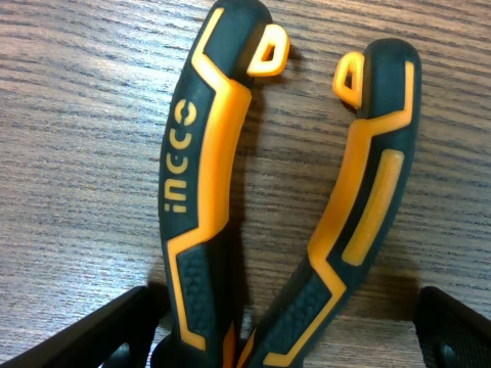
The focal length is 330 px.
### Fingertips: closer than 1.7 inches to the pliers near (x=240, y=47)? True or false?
false

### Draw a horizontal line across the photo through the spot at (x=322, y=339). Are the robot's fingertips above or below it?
above

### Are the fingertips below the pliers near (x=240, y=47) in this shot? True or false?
true

